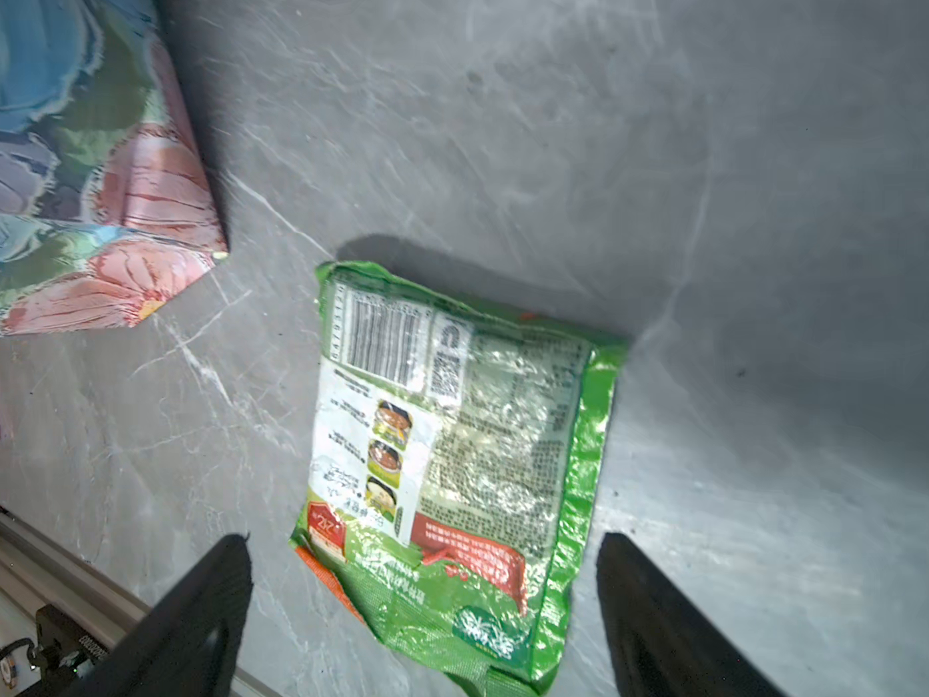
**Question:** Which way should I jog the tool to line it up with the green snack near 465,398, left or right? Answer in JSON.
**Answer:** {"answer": "right"}

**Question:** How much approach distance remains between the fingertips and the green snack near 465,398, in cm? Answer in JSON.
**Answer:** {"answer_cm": 6.4}

